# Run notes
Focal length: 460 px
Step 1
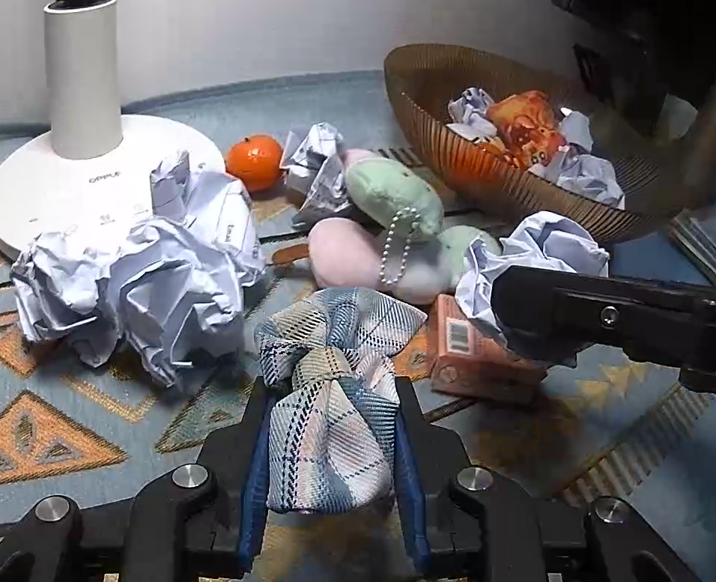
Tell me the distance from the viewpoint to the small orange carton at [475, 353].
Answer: roughly 20.7 cm
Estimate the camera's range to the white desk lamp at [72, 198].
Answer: roughly 22.1 cm
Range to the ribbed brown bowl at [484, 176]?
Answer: roughly 25.5 cm
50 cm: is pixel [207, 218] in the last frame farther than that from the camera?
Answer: nope
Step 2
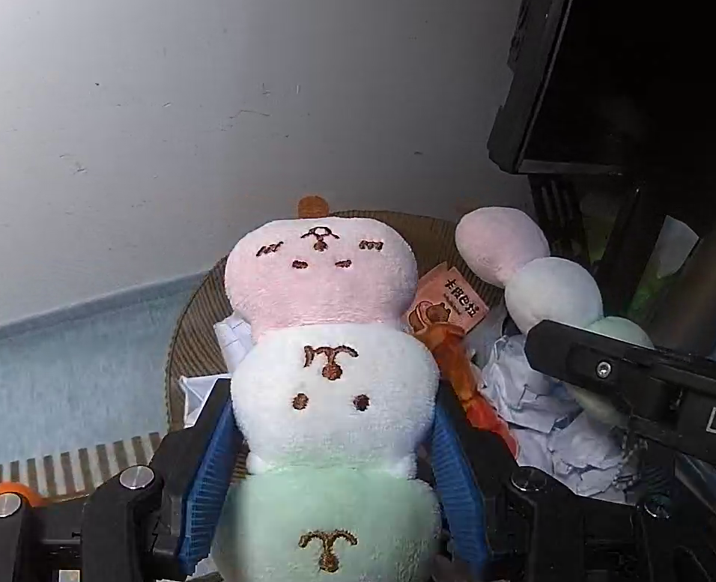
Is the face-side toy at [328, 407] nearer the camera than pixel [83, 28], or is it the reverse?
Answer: the face-side toy at [328, 407]
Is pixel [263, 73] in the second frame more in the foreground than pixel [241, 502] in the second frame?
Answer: nope
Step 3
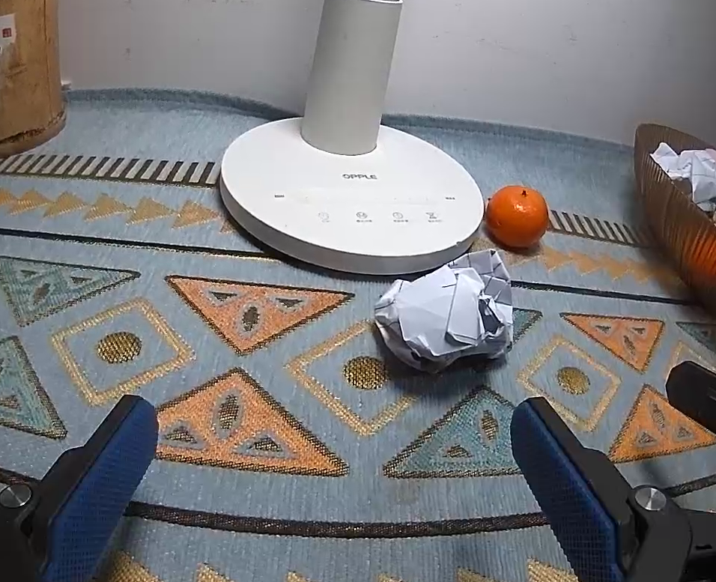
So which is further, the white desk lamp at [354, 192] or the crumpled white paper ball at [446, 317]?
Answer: the white desk lamp
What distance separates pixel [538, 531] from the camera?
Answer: roughly 14.1 cm
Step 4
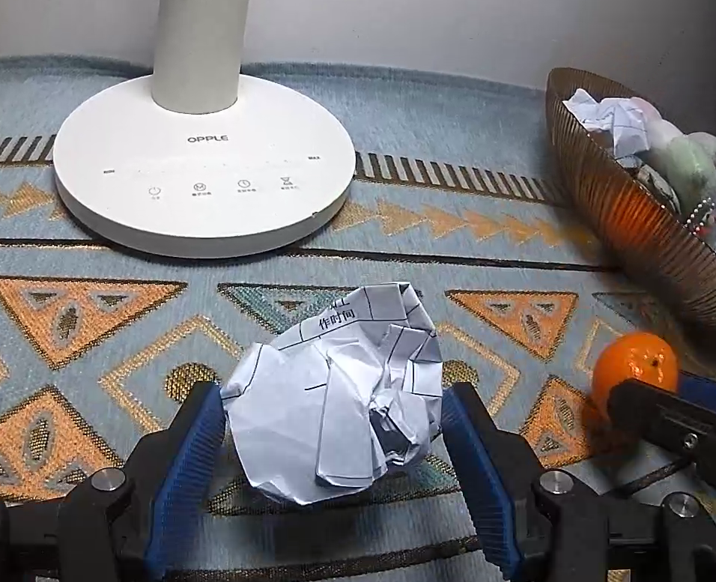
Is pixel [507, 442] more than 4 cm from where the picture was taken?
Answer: yep
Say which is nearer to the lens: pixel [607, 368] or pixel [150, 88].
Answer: pixel [607, 368]
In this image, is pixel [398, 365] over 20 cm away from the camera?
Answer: nope
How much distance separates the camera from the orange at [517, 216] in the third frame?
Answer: roughly 25.3 cm
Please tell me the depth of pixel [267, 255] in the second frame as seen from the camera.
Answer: roughly 11.8 cm
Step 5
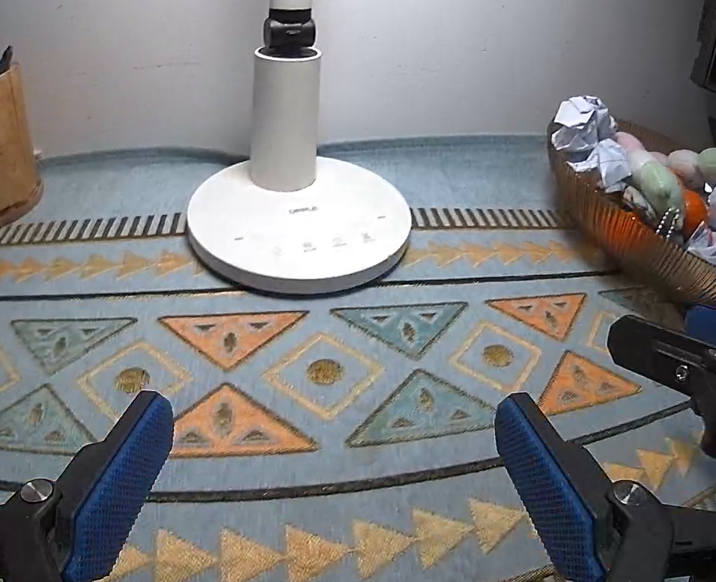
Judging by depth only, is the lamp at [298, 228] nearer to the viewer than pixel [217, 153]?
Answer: yep
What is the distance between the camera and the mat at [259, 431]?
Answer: roughly 20.3 cm
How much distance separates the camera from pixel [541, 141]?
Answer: roughly 42.8 cm
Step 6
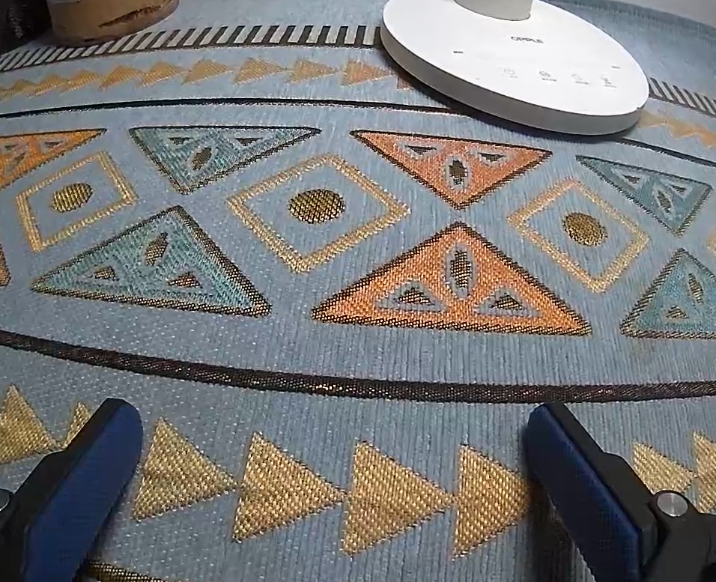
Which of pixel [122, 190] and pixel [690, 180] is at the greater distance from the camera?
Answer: pixel [690, 180]
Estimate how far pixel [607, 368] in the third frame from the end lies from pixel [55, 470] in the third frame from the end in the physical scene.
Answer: roughly 19.4 cm
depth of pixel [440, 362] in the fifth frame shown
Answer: roughly 24.7 cm
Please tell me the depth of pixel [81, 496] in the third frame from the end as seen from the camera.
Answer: roughly 6.5 cm
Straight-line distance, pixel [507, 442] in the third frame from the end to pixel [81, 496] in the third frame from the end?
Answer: roughly 8.4 cm
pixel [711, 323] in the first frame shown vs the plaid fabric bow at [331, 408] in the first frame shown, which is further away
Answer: the plaid fabric bow at [331, 408] in the first frame shown
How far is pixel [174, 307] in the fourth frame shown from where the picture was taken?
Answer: roughly 16.3 cm
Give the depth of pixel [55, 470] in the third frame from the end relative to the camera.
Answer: roughly 11.0 cm
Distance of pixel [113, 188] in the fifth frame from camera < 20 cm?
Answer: nope
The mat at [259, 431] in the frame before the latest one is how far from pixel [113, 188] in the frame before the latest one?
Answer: roughly 25.7 cm
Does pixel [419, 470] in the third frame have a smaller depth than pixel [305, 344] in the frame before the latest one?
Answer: yep
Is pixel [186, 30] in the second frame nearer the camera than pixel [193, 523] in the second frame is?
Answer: nope
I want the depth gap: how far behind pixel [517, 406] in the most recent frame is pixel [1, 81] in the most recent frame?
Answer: roughly 9.6 cm
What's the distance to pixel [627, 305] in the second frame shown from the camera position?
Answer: roughly 35.2 cm
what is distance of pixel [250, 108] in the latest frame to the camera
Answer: roughly 18.8 cm
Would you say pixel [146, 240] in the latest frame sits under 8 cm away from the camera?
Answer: nope
